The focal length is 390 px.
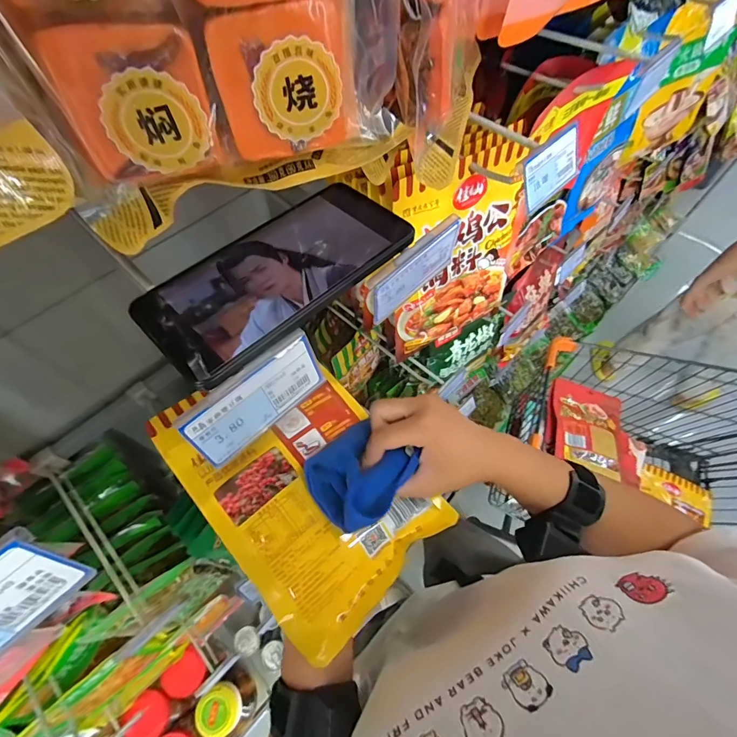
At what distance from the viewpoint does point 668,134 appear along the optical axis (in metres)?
0.684

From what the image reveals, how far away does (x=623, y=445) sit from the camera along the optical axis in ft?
2.806

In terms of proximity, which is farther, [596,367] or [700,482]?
[700,482]

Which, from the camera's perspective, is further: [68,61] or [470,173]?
[470,173]

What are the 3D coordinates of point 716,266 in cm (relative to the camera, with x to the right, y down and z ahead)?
(97.0, -28.5, 109.1)

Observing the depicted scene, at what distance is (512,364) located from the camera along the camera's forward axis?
4.425ft

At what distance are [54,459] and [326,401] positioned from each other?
0.467 metres

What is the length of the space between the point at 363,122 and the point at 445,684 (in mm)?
321

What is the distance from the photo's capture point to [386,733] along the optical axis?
21.4cm

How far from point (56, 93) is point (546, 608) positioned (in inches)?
13.57

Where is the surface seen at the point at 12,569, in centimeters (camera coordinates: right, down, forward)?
(-14.1, 8.0, 15.5)

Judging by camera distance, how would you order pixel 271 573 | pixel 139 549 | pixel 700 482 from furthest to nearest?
pixel 700 482
pixel 139 549
pixel 271 573

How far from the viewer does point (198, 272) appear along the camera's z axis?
0.764ft

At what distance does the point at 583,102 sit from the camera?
451 mm

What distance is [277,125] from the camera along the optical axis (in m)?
0.181

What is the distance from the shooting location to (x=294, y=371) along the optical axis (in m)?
0.223

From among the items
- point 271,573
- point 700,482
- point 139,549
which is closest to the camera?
point 271,573

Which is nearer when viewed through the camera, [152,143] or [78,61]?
[78,61]

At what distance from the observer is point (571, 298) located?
4.027ft

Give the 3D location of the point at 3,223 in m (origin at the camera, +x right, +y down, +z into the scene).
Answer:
(-0.088, -0.035, 0.094)

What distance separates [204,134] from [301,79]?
49 mm

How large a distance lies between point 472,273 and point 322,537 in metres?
0.340

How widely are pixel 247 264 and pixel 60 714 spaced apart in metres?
0.683
